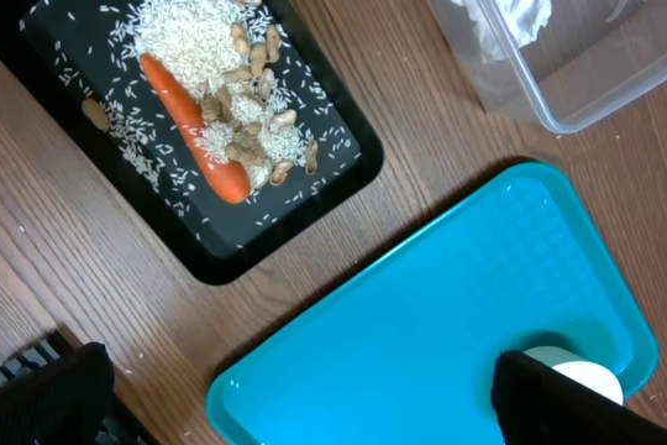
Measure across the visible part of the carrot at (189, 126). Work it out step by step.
Physical span ≈ 13.6 cm
Edges: (139, 59), (244, 200)
Span in the image = √((244 − 139)² + (200 − 59)²) = 176 px
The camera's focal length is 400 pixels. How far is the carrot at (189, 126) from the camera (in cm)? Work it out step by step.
Distance = focal length × physical span / span in the image = 400 × 13.6 / 176 = 30.9 cm
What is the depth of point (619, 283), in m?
0.40
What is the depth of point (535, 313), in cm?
41.2
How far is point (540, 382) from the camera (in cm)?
7.8
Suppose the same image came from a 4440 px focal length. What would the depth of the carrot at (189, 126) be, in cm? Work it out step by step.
Distance = focal length × physical span / span in the image = 4440 × 13.6 / 176 = 343.1 cm
